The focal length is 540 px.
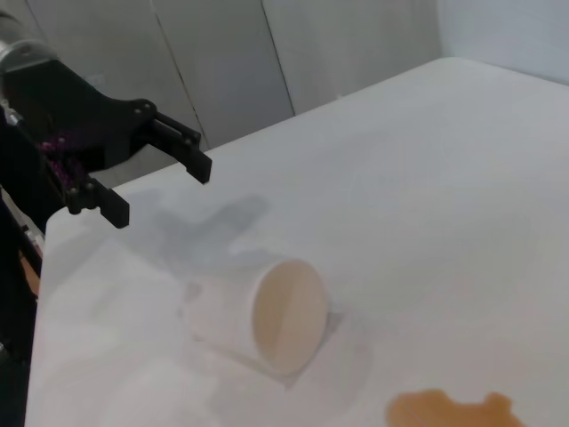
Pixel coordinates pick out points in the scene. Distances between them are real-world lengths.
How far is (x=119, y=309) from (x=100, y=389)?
0.090 metres

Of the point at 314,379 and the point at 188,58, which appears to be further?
the point at 188,58

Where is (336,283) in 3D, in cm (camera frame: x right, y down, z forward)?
(3.7, 5.5, 43.0)

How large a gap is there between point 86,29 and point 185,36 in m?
0.332

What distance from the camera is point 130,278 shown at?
51.1 centimetres

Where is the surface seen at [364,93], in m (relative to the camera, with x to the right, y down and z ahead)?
(0.105, -0.172, 0.763)

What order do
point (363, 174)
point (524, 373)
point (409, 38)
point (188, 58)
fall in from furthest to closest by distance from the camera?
point (188, 58) > point (409, 38) > point (363, 174) > point (524, 373)

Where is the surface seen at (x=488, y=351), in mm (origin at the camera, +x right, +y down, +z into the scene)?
(123, 85, 339)

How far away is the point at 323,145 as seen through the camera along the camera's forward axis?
25.78 inches

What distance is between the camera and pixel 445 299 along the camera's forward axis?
386 mm

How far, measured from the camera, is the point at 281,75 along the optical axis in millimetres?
2121

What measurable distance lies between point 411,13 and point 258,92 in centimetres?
103.3

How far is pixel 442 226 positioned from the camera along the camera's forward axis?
459mm

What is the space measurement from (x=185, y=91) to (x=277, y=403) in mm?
1841

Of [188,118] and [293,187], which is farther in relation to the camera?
[188,118]

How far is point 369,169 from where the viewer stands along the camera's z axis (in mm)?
574

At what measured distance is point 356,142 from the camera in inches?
25.03

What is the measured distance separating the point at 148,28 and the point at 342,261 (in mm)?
1706

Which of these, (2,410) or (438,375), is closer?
(438,375)

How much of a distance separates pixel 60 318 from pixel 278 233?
21.0 centimetres

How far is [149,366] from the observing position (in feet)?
1.322

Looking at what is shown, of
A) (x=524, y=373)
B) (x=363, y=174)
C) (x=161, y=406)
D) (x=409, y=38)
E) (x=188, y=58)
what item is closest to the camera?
(x=524, y=373)

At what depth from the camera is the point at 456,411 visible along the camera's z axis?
0.309 meters
